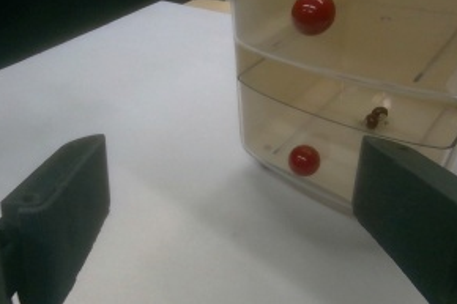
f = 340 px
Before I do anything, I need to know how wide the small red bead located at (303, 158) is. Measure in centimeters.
1.6 centimeters wide.
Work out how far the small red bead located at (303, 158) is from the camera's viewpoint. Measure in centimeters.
Somewhere near 18.7 centimeters.
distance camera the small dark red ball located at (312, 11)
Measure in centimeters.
13.5 centimeters.
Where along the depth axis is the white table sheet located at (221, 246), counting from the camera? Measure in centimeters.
21.8 centimeters or so.
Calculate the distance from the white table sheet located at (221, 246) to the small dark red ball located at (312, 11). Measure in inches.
Around 5.9 inches, point to point.
